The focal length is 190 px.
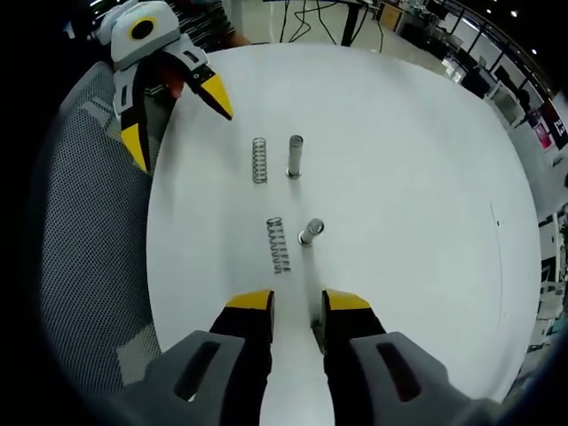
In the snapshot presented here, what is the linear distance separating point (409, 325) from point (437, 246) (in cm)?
10.4

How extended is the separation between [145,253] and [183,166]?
0.128 m

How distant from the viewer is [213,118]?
229 mm

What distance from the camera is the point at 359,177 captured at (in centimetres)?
20.6

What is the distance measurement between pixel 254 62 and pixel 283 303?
403 millimetres

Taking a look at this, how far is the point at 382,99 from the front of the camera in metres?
0.259

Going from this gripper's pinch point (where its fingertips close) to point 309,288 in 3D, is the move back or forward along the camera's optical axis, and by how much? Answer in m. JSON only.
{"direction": "forward", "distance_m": 0.041}

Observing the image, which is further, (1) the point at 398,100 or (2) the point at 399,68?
(2) the point at 399,68

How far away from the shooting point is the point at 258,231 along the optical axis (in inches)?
7.20

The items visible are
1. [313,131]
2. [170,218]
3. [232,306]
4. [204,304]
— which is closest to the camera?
[232,306]

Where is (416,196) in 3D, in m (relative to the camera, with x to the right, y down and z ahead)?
(0.162, -0.019, 0.203)

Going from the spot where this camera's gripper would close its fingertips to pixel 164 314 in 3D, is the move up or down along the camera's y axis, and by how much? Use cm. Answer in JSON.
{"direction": "down", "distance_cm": 5.3}

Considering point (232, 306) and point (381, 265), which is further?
point (381, 265)

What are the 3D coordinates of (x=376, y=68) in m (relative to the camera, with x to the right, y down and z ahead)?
(0.193, -0.320, 0.299)

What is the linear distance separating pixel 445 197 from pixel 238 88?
14.27 inches

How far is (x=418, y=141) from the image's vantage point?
0.234m

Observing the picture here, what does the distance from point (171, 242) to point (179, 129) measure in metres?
0.167

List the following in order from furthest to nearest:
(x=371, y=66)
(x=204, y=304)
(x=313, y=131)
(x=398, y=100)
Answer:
(x=371, y=66) > (x=398, y=100) > (x=313, y=131) > (x=204, y=304)

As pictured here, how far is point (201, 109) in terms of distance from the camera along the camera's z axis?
23.6 centimetres

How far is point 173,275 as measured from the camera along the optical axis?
0.540 ft

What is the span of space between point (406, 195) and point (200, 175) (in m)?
0.252

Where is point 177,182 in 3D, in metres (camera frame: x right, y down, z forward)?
(-0.138, -0.035, 0.197)

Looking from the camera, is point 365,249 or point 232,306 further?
point 365,249

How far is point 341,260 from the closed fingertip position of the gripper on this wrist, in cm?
7.0

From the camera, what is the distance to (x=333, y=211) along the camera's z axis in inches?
7.55

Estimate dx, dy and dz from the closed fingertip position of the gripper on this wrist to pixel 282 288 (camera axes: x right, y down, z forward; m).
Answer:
(-0.011, 0.011, 0.041)

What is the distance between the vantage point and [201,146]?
0.213m
